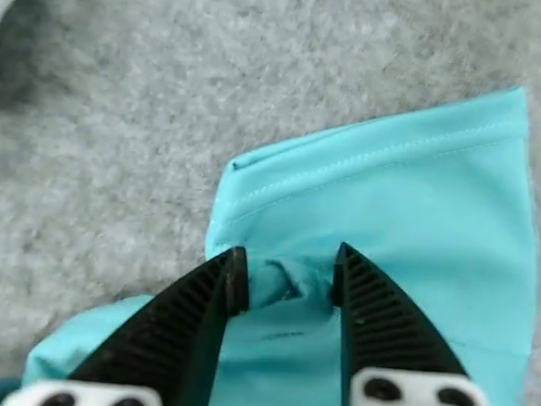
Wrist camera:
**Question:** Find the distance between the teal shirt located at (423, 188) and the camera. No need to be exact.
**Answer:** 14 centimetres.

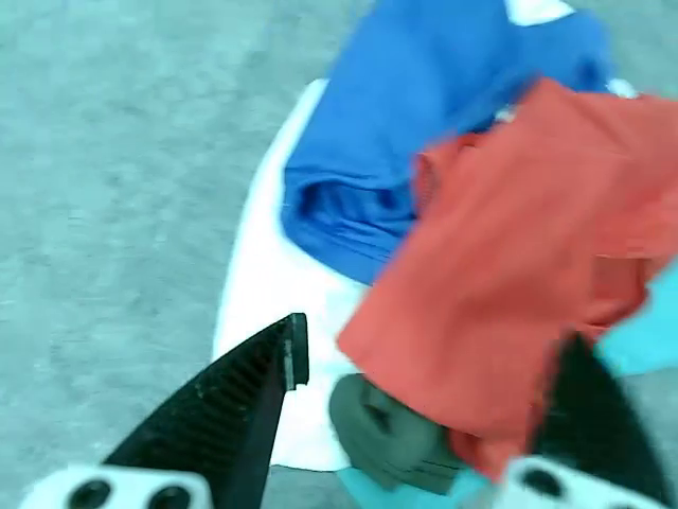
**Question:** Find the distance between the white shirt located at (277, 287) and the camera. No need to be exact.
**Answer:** 30 centimetres.

